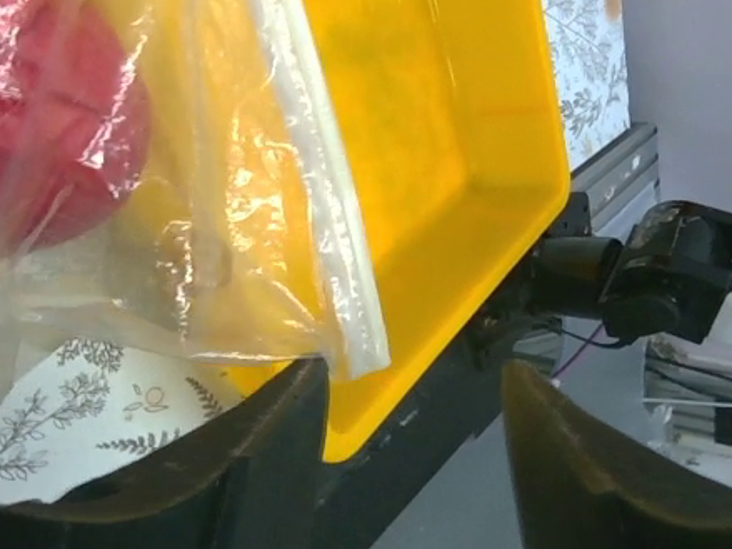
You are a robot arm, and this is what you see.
1. depth of pixel <491, 327>
Report lengths in millimetres.
Approx. 449 millimetres.
2. Which one is more in the foreground, pixel <50, 406> or pixel <597, 428>?
Pixel <597, 428>.
3. Quick one: depth of pixel <591, 389>? Report lengths in millimetres.
Approx. 625 millimetres.
4. For this photo, is pixel <682, 503> or pixel <631, 301> closer to the camera?
Pixel <682, 503>.
5. Could you estimate how far pixel <37, 493> is from the camera? Report lengths in millimetres.
Approx. 237 millimetres.
6. Estimate the real-world distance between pixel <631, 301> and pixel <597, 428>. Report lengths in millimetres.
Approx. 337 millimetres.
